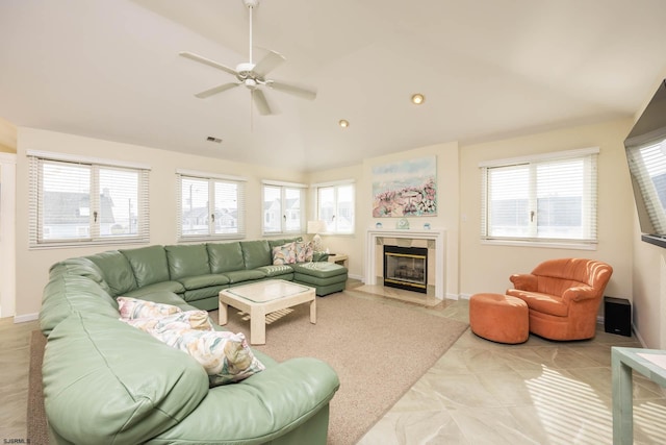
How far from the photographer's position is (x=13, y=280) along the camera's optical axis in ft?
12.1

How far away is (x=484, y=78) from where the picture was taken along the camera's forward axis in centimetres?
311

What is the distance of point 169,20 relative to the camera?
2711 mm

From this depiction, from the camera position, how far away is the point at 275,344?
283 cm

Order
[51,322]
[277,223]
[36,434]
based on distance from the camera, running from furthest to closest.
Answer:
[277,223], [36,434], [51,322]

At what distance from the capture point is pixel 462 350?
2.69m

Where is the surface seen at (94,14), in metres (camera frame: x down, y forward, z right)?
(-1.99, 2.54, -2.29)

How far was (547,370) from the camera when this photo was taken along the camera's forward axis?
2318mm

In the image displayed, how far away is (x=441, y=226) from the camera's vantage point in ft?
15.0

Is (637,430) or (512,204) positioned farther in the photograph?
(512,204)

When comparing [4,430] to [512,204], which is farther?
[512,204]

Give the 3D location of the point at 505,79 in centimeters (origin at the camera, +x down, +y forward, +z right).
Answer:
(-164, 304, 198)

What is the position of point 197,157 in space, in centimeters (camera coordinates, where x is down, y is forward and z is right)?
(-121, 496, -255)

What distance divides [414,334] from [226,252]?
3.28 metres

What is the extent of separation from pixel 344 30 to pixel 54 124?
3961 millimetres

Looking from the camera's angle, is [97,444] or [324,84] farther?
[324,84]

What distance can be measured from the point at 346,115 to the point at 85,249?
175 inches

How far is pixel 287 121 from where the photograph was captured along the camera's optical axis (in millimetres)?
4781

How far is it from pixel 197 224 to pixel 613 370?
5486mm

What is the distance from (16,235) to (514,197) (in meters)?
6.89

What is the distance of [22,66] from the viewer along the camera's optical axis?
2809 millimetres

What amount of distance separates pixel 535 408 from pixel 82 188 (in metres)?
5.75

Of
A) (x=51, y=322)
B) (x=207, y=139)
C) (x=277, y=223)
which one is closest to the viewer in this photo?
(x=51, y=322)
